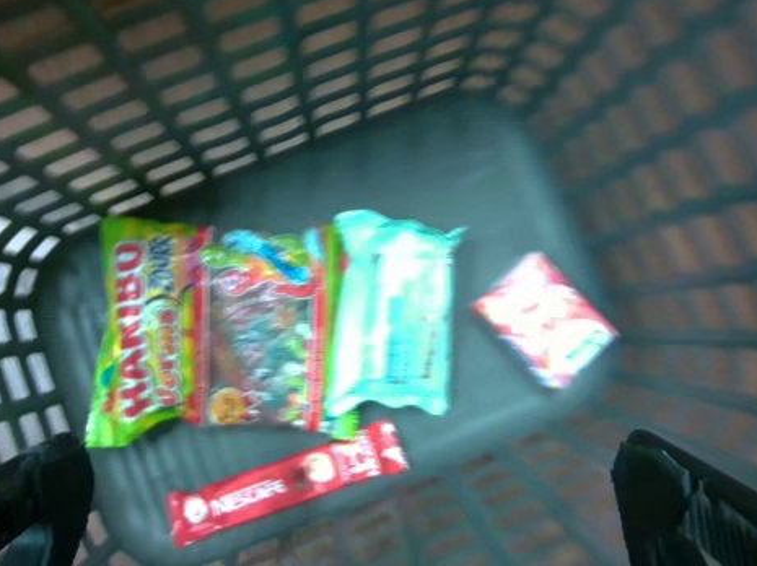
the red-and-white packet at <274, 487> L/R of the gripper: Left.
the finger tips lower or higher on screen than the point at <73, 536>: Higher.
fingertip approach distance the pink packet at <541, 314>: 217 millimeters.
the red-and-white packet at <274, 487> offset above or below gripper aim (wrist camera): 200 millimeters down.
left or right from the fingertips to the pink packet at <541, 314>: Right.
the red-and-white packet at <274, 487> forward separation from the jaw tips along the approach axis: 173 millimeters.
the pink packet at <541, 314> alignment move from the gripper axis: 116 millimeters right, then 97 millimeters down.
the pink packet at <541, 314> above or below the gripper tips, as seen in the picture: Above.
